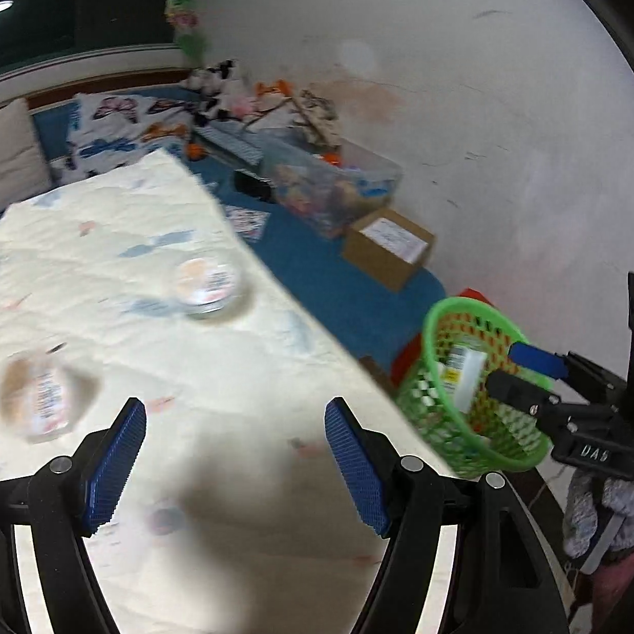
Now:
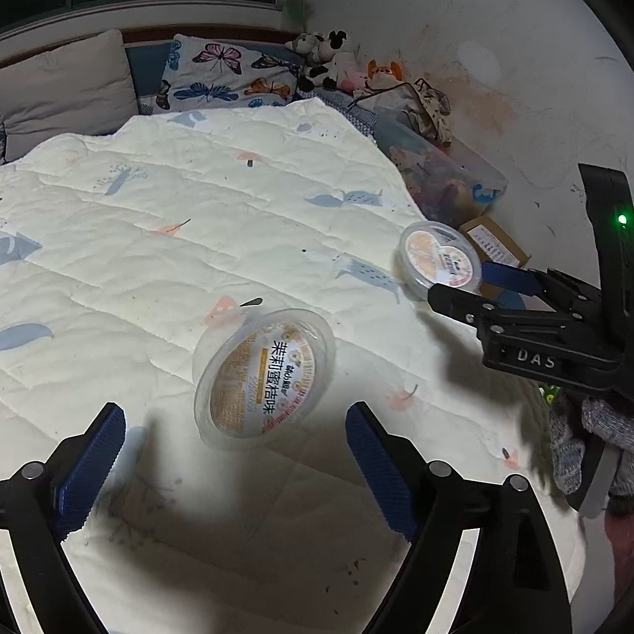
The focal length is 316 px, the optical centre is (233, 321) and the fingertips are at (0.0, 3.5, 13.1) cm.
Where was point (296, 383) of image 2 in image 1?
[62, 396]
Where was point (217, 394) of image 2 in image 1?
[5, 406]
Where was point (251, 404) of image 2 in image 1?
[32, 412]
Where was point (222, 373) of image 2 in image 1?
[7, 394]
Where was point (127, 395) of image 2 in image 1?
out of view
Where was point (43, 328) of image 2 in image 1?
out of view
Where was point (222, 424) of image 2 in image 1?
[13, 424]
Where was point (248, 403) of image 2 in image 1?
[30, 411]
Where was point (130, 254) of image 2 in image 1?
out of view
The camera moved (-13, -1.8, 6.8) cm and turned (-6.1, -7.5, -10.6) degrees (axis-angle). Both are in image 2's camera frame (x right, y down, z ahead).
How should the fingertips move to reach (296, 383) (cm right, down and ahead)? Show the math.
Match in image 1: (62, 396)
Lens distortion: too large to triangulate
Depth ≈ 14.5 cm
Right of the camera = (x - centre x) · depth / focal length = (296 - 233) · 14.5 / 316 = 2.9 cm
Down from the camera = (y - centre y) · depth / focal length = (383 - 321) · 14.5 / 316 = 2.8 cm
From the fingertips = (right, down, depth) - fingertips = (2.9, 2.8, 14.5) - (0.0, 3.5, 13.1) = (2.9, -0.7, 1.4) cm
If I closed now, would that point be between the fingertips? no
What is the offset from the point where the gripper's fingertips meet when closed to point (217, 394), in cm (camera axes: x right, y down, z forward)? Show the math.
Match in image 1: (5, 406)
Lens distortion: too large to triangulate
Depth ≈ 12.2 cm
Right of the camera = (x - centre x) · depth / focal length = (217 - 233) · 12.2 / 316 = -0.6 cm
Down from the camera = (y - centre y) · depth / focal length = (394 - 321) · 12.2 / 316 = 2.8 cm
From the fingertips = (right, down, depth) - fingertips = (-0.6, 2.8, 12.2) - (0.0, 3.5, 13.1) = (-0.6, -0.7, -0.9) cm
If I closed now, would that point be between the fingertips? yes
